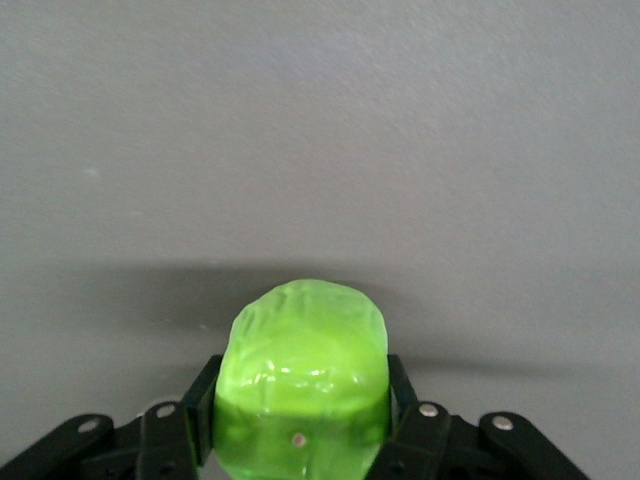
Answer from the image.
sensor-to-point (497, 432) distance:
0.101 meters
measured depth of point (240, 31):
0.165 meters
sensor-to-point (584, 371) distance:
0.195 meters
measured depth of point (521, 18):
0.165 meters
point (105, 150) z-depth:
0.173 meters
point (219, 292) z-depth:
0.185 meters
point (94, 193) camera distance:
0.177 meters
